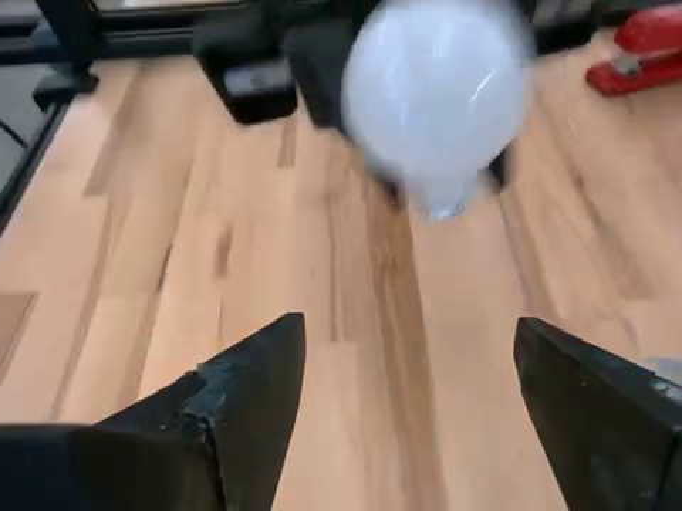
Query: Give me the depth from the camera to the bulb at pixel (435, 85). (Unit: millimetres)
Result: 124
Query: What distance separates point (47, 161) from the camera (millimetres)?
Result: 415
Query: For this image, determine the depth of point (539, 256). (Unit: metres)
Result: 0.310
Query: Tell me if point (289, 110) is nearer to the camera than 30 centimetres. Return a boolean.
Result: True
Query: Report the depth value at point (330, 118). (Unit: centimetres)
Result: 19.1
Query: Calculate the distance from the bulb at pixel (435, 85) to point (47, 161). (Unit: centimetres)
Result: 40.6
